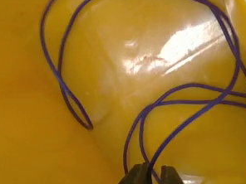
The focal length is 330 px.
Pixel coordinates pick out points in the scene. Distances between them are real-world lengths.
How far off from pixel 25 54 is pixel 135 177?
0.305 ft

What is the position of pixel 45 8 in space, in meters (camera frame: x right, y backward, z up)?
(-0.036, -0.165, 0.039)

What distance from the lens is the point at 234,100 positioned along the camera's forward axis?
148mm

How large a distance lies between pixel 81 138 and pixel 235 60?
0.087 metres

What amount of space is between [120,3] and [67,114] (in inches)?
2.44

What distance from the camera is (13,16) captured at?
152mm

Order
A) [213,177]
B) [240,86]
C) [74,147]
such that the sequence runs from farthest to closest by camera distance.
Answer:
1. [74,147]
2. [240,86]
3. [213,177]

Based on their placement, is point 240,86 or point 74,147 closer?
point 240,86

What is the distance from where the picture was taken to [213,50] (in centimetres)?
14.8

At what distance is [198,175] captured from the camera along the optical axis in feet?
0.525

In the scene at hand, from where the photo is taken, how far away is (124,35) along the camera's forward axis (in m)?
0.161

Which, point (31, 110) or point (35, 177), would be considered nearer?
point (35, 177)

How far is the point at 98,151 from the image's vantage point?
0.177 m

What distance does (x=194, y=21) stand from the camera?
148mm

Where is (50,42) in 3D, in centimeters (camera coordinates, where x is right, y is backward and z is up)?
(-3.6, -17.5, 2.4)

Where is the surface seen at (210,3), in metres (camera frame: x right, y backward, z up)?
(0.039, -0.144, 0.039)

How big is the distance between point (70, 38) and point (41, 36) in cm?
1.5

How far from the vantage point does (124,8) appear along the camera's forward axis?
159mm

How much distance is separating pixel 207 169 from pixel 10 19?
0.374 ft

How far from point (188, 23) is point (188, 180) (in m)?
0.078

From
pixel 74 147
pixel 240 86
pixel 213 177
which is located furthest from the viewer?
pixel 74 147

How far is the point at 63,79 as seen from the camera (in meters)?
0.177

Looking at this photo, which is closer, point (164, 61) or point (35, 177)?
point (35, 177)
